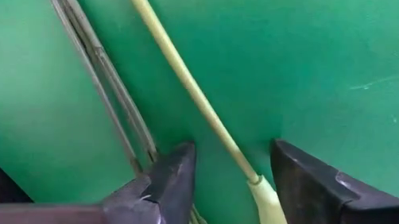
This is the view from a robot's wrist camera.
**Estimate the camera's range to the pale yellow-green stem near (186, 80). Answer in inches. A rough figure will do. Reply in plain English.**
About 4 in.

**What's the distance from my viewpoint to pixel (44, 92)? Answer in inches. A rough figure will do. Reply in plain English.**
4 in or so.

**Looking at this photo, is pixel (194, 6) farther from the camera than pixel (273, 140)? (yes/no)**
No.

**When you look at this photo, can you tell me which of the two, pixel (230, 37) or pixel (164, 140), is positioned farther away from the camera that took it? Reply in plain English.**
Pixel (164, 140) lies farther out.

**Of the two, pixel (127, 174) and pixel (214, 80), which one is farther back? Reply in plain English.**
Pixel (127, 174) is deeper.

